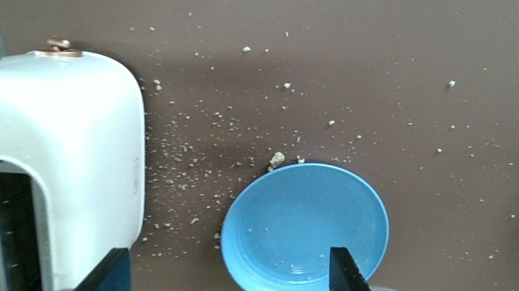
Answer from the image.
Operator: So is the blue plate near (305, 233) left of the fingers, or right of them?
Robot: right
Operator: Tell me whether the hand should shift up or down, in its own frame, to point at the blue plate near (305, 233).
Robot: down
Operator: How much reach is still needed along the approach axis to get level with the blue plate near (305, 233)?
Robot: about 0.245 metres
